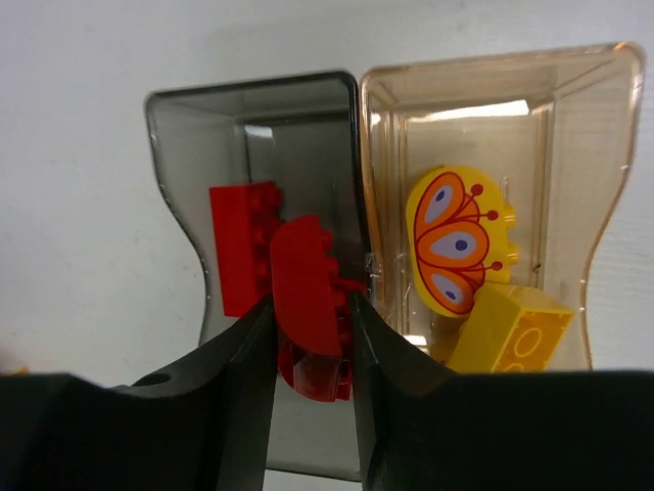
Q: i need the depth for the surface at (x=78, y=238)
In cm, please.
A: 25.1 cm
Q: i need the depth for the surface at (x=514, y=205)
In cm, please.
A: 18.5 cm
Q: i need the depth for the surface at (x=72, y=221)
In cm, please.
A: 24.9 cm
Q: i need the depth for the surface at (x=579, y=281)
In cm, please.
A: 18.7 cm
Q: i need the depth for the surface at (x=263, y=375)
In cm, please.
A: 11.3 cm
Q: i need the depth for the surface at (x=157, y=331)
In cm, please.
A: 25.4 cm
